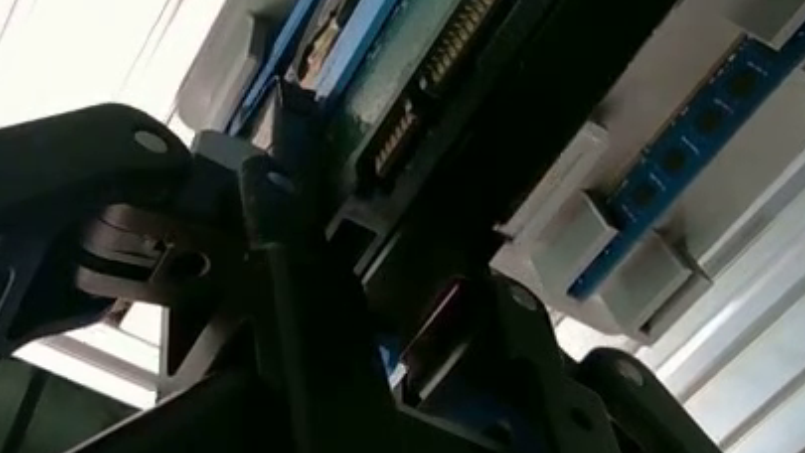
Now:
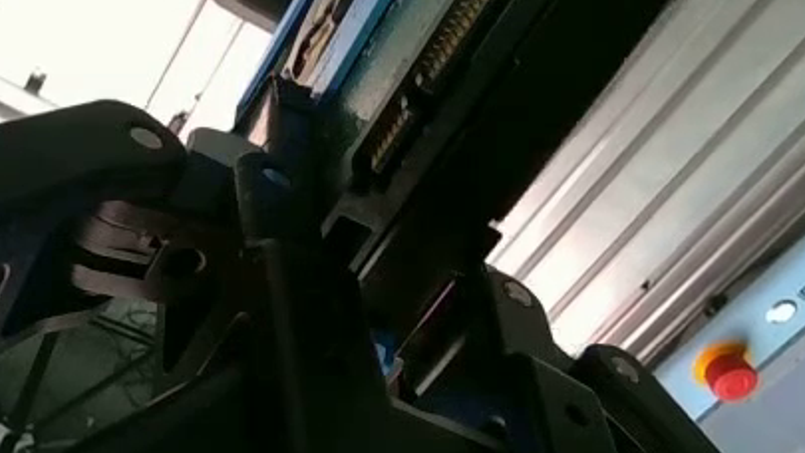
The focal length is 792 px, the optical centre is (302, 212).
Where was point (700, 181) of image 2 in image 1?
out of view
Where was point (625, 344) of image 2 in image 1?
out of view
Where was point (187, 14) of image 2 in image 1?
hidden
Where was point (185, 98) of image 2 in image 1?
hidden
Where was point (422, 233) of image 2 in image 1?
moved
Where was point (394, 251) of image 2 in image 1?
moved
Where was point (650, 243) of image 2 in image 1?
[786, 425]
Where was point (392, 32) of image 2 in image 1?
moved
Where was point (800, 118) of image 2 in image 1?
out of view
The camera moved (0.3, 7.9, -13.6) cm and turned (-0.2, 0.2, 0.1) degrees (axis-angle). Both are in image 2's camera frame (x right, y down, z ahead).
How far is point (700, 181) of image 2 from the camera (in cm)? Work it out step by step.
Same point in image 1: out of view, so can't triangulate
Estimated depth ≈ 48.3 cm
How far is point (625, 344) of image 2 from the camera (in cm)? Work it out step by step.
Same point in image 1: out of view, so can't triangulate
Estimated depth ≈ 54.8 cm
